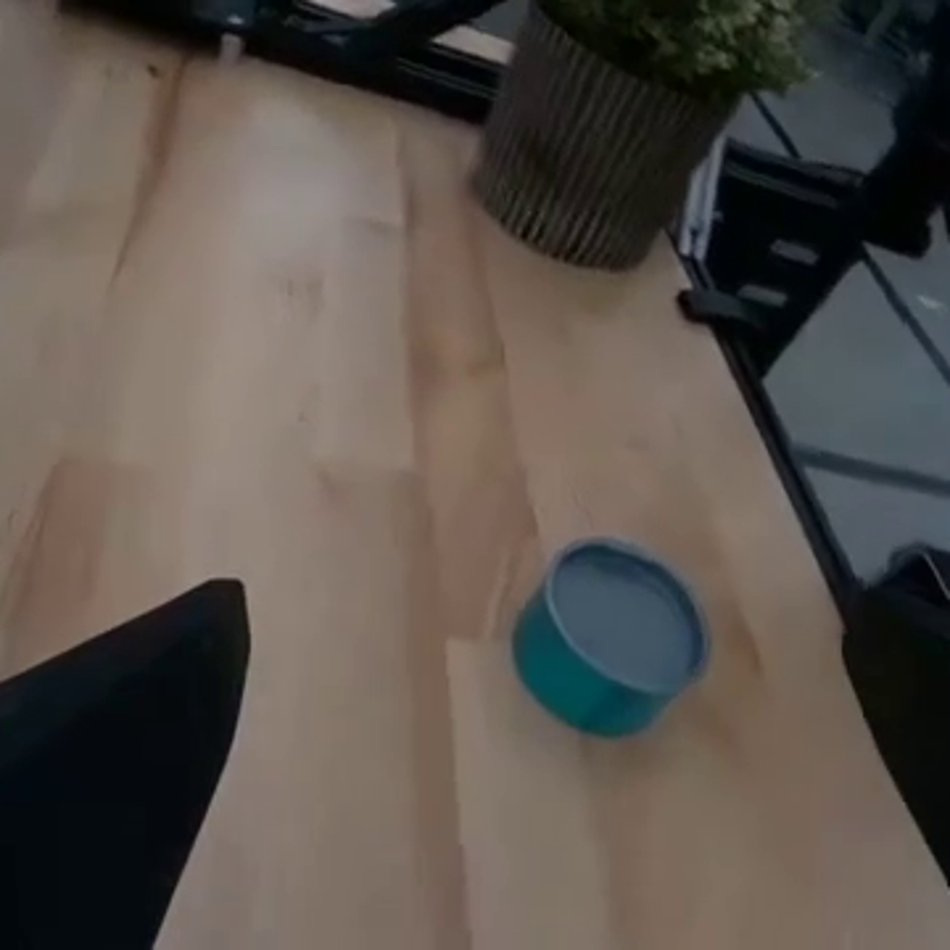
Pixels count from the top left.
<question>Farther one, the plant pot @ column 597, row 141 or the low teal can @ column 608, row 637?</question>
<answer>the plant pot</answer>
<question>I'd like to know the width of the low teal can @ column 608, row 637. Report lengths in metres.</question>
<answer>0.069m</answer>
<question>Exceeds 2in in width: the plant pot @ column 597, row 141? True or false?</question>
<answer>true</answer>
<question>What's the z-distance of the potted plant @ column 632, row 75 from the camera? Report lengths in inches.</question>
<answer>17.1in</answer>
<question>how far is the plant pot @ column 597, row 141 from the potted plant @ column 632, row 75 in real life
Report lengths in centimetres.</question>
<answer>3.8cm</answer>
